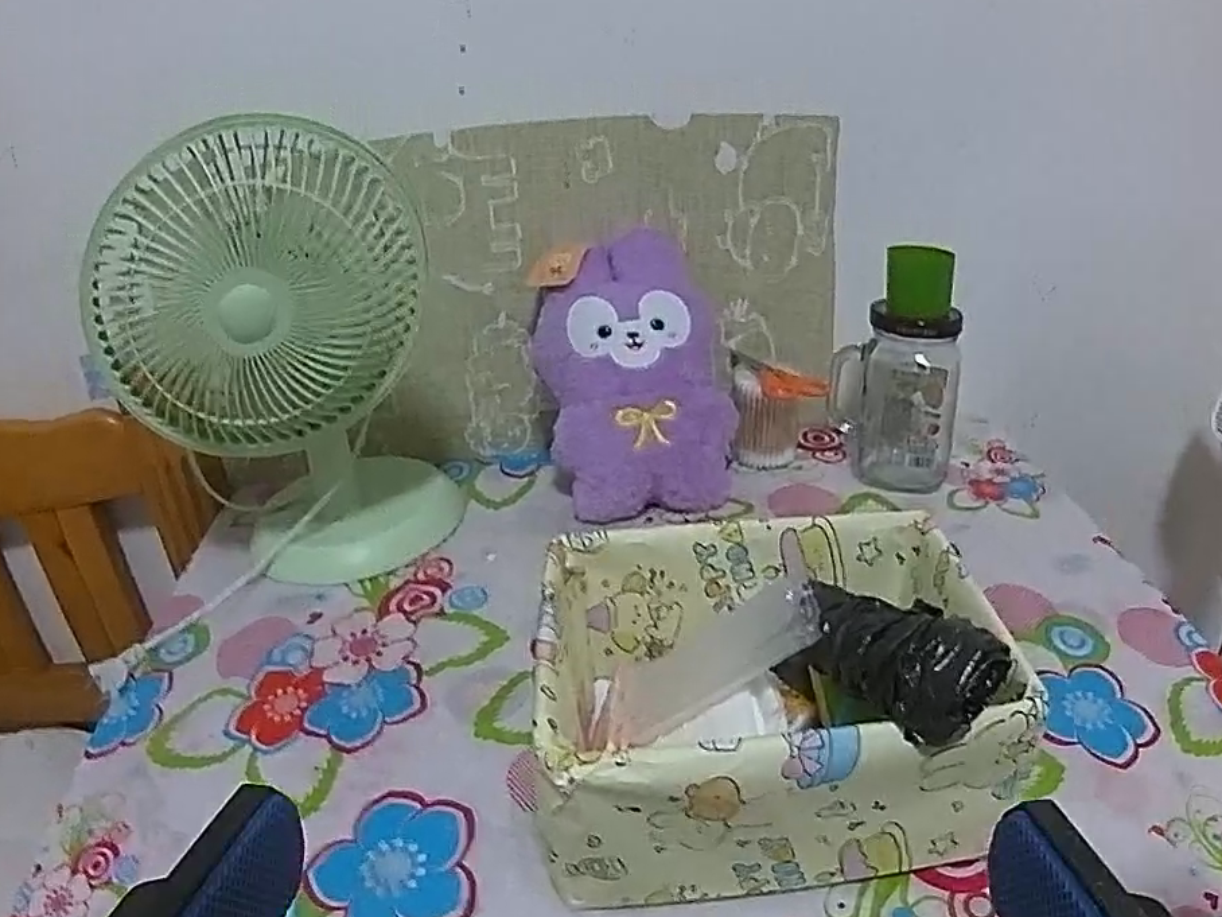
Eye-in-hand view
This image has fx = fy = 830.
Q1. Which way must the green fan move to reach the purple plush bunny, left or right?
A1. Right

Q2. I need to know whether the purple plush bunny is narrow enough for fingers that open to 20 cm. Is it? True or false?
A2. True

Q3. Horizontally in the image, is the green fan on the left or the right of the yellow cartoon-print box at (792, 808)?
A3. Left

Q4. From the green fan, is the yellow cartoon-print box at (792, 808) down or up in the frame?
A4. Down

